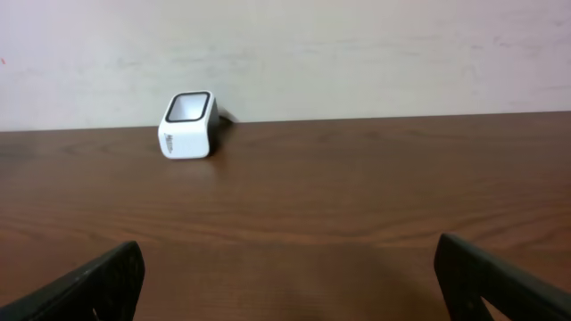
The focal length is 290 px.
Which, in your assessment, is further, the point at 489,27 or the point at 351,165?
the point at 489,27

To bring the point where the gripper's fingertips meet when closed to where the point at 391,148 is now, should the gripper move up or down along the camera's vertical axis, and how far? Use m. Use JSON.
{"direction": "up", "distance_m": 0.052}

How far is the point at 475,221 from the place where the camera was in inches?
12.45

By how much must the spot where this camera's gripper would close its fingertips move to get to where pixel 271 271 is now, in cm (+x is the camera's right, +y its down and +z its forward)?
(-1.1, 7.7, 19.2)

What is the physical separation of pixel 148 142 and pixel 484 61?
2.119 ft

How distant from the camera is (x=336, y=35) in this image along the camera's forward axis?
20.31 inches

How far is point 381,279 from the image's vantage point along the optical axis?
0.267 metres

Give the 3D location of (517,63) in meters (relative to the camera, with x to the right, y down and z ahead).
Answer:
(0.412, -0.168, 0.504)

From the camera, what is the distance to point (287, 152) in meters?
0.490

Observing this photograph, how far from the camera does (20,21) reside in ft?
1.883

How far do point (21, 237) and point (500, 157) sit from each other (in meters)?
0.661

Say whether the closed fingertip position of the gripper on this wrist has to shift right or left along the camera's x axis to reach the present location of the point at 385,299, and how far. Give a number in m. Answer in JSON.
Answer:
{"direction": "right", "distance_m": 0.090}

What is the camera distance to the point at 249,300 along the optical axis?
262mm

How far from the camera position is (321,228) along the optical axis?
0.330 metres

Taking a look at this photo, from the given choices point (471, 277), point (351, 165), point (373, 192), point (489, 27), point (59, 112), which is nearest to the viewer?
point (471, 277)

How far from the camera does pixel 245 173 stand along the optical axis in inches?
17.61

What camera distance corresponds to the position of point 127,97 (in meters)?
0.628

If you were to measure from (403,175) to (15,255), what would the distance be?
1.640 ft

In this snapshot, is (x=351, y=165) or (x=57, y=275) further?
(x=351, y=165)

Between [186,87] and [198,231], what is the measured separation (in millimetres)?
359

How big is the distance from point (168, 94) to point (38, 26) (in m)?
0.279

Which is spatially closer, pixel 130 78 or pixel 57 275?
pixel 57 275

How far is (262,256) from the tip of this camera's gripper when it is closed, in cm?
22.2

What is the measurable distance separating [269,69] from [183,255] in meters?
0.380

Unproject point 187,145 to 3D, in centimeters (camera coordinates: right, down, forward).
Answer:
(-16.0, -2.3, 48.7)

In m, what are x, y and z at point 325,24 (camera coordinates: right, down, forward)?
(0.075, -0.238, 0.510)

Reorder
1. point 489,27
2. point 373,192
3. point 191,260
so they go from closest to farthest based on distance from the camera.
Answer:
point 191,260
point 373,192
point 489,27
